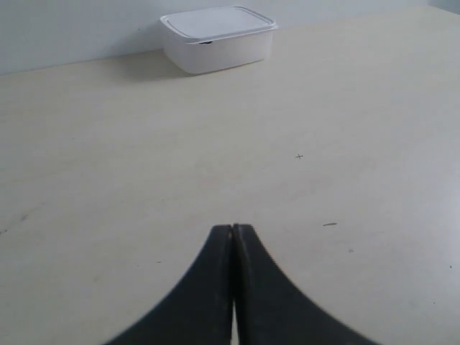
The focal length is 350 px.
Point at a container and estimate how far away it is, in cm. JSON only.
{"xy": [216, 38], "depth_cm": 56.3}
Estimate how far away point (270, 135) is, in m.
0.46
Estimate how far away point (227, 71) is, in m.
0.61
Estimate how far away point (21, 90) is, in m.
0.53
